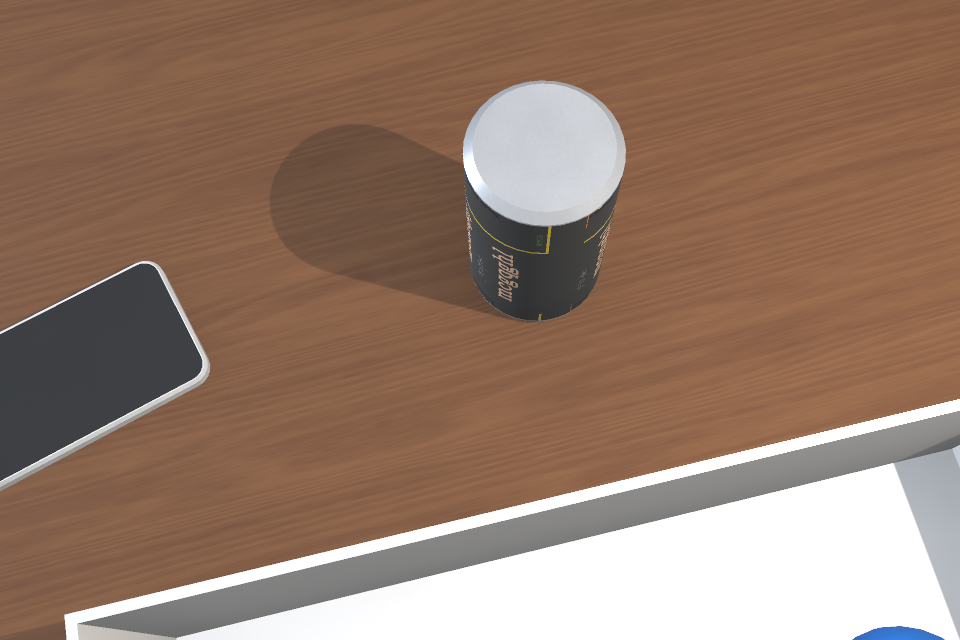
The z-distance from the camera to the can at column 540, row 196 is 40.8 cm.
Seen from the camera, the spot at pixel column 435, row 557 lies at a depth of 41.9 cm.
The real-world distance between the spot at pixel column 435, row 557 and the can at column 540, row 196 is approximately 15.1 cm.
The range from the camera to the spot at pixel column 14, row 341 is 51.2 cm.
